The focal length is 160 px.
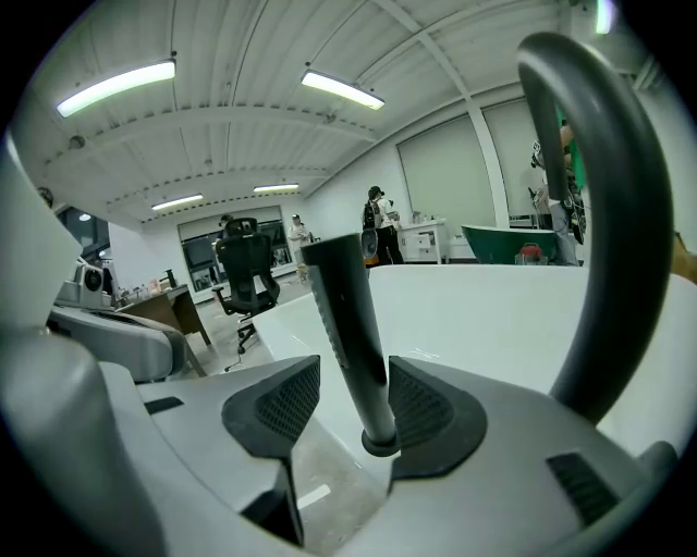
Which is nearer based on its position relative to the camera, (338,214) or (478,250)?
(478,250)

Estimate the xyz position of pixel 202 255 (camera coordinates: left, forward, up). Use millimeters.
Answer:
(4812, 4185, 727)

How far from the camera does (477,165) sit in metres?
2.002

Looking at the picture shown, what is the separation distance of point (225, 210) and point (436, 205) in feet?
19.231

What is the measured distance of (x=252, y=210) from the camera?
4.709 meters

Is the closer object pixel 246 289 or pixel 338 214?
pixel 246 289

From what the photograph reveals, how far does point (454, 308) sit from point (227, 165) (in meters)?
4.455

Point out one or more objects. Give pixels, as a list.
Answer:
- handle (346, 326)

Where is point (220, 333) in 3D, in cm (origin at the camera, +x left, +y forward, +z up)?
(184.4, 188.7, -78.6)

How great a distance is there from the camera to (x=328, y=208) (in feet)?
17.096

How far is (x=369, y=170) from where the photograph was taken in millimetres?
3576

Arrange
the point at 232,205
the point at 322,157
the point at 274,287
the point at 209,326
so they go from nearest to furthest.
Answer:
the point at 274,287
the point at 209,326
the point at 322,157
the point at 232,205

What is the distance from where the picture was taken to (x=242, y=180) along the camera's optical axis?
10.229ft

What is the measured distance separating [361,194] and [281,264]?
3.452m

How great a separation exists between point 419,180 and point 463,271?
10.147 feet

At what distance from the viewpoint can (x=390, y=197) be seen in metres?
3.443

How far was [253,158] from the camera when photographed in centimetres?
273.4

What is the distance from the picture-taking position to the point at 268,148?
102.12 inches
